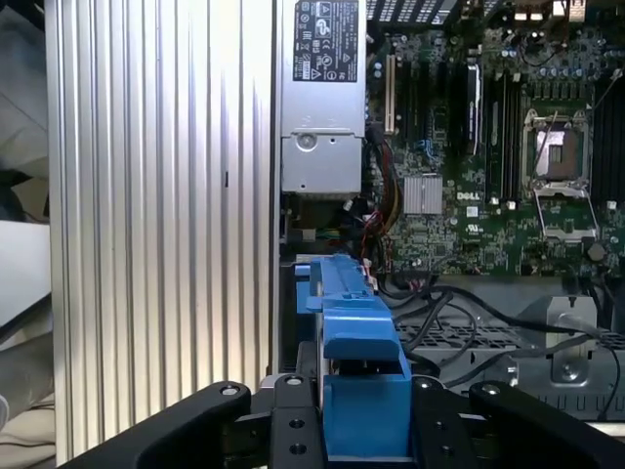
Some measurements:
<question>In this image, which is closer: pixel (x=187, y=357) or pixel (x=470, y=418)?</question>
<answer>pixel (x=470, y=418)</answer>
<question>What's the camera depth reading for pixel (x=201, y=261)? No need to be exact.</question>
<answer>Roughly 18 inches.</answer>
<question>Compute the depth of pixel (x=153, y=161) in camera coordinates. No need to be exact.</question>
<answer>It's 18 inches away.</answer>
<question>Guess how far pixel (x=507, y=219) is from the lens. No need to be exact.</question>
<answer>About 18 inches from the camera.</answer>
